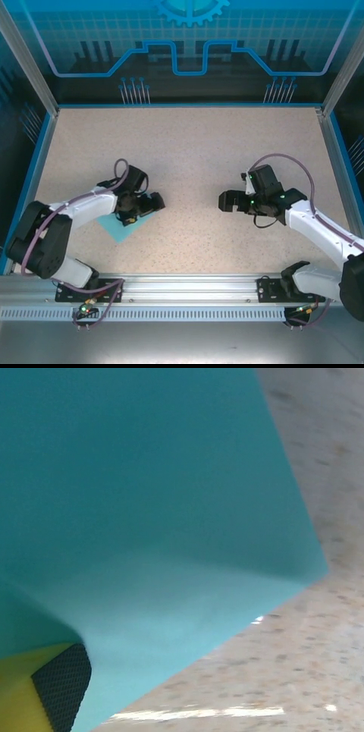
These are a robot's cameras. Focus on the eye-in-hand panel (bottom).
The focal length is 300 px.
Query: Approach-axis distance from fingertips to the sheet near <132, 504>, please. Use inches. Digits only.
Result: 0.4
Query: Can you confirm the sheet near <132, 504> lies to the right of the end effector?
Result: no
